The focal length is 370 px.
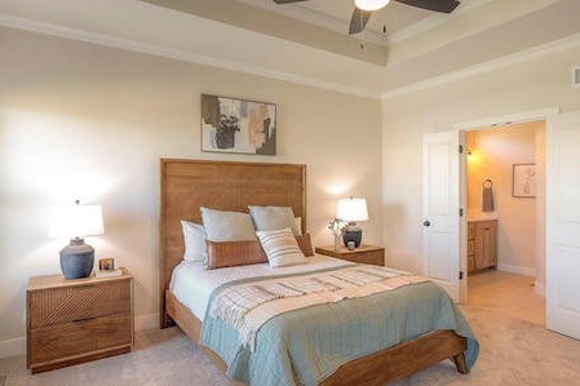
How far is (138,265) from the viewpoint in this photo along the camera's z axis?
3557 mm

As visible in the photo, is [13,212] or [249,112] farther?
[249,112]

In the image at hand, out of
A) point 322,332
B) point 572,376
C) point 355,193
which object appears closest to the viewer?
point 322,332

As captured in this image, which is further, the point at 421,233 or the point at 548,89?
the point at 421,233

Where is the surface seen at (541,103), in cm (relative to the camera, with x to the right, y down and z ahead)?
(248, -88, 362)

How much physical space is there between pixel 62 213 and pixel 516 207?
6.37 m

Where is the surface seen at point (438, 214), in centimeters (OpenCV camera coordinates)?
(183, 26, 458)

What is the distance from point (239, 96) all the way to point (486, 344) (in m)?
3.38

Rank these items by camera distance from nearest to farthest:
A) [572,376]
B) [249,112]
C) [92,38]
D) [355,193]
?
[572,376] < [92,38] < [249,112] < [355,193]

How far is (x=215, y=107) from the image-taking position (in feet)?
12.9

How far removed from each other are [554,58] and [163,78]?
150 inches

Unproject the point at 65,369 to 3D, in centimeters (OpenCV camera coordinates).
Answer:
(-164, 129, 280)

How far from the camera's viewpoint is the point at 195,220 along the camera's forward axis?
3764 millimetres

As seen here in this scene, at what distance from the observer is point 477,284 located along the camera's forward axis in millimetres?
5330

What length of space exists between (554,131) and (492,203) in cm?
318

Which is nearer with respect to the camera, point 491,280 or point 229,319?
point 229,319

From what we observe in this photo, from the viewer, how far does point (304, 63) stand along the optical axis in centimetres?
407

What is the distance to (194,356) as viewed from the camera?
119 inches

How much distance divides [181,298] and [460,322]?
221 cm

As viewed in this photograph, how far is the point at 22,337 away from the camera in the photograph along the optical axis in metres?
3.08

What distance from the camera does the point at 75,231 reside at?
2.88m

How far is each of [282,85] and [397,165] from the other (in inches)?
77.2

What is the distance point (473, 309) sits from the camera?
4201 mm
